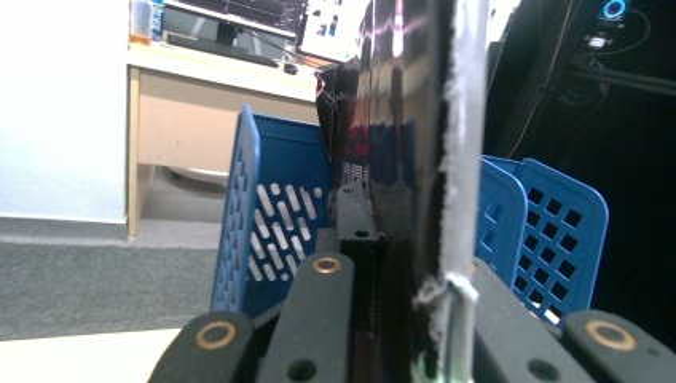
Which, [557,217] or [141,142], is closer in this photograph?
[557,217]

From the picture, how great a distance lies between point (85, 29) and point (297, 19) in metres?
0.851

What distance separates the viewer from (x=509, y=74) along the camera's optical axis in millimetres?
1322

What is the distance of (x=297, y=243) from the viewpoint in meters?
0.271

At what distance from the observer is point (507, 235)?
222 mm

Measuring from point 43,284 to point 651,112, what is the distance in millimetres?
1986

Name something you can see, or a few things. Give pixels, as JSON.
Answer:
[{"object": "glossy magazine", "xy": [399, 160]}]

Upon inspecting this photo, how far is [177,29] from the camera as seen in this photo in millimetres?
1596

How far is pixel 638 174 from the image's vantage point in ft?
3.504

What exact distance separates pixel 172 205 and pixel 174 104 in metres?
0.640

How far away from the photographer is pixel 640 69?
109.0cm

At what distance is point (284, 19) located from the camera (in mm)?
1581

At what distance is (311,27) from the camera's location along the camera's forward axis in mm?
1570

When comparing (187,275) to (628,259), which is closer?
(628,259)

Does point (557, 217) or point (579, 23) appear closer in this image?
point (557, 217)

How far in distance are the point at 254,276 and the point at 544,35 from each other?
4.433 feet

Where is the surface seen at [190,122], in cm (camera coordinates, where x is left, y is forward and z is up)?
(55.1, 128.7, 26.0)

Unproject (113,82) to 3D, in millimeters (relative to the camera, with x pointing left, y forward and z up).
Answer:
(741, 1134, 362)
